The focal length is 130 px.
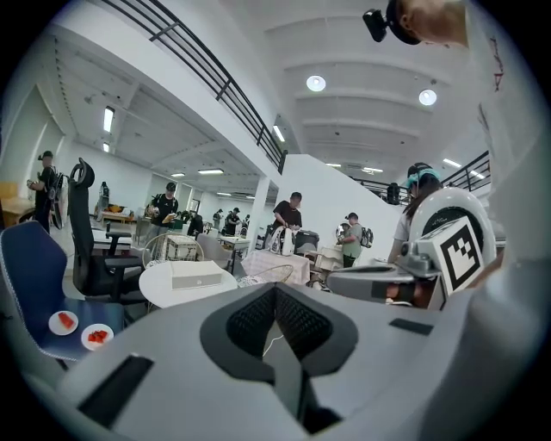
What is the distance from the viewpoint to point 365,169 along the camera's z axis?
6816 mm

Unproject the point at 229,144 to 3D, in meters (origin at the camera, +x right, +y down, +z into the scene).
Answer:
(-0.856, -1.437, 2.191)

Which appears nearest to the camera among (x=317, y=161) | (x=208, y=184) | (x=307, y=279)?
(x=307, y=279)

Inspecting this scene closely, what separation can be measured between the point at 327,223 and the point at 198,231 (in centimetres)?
400.0

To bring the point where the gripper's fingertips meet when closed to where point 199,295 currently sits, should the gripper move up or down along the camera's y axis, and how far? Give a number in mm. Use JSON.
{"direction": "down", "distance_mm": 267}

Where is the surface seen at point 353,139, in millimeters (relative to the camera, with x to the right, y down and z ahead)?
(4000, -4071, 5402)

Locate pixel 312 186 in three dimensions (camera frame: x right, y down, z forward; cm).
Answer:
(120.3, -107.7, 401.7)

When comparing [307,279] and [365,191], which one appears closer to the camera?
[307,279]

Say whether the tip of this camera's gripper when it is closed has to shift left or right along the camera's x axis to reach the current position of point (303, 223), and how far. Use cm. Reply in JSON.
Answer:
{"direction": "right", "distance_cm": 87.3}

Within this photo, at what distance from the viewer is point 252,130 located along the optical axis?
2.883 m

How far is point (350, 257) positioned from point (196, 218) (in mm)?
4578

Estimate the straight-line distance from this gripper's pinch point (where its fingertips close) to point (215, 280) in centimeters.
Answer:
62.2

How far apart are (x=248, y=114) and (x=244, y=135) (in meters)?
0.815

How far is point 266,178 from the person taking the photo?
11.981 feet

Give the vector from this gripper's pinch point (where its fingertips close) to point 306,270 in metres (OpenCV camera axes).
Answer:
(0.449, 0.658, 1.636)

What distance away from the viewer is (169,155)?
11.413ft

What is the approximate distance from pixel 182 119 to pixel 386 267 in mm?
3266

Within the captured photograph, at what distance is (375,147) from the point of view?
5309 mm

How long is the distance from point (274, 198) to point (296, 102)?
13.929 ft

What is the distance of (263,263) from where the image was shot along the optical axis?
148.9cm

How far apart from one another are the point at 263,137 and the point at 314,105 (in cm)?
318.6

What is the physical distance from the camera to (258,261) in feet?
4.961

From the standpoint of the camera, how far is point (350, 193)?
3625mm

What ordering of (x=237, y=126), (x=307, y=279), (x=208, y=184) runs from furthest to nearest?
(x=208, y=184) > (x=237, y=126) > (x=307, y=279)

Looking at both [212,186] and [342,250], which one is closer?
[342,250]

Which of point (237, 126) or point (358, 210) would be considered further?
point (358, 210)

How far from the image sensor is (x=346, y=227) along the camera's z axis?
3.342 m
